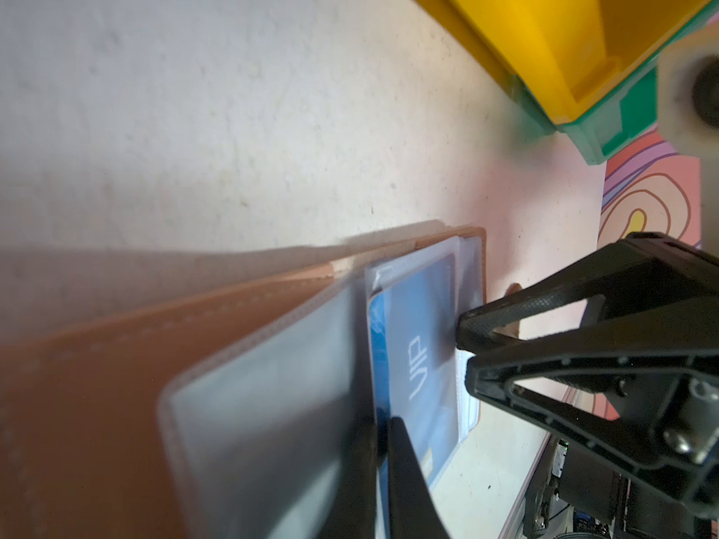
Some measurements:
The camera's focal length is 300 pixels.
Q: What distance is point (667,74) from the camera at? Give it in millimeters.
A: 83
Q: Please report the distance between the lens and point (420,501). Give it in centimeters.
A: 6.3
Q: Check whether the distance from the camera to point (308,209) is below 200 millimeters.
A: yes
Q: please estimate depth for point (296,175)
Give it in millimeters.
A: 70
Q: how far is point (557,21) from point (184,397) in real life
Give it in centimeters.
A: 13.4
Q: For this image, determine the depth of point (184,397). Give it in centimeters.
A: 6.1
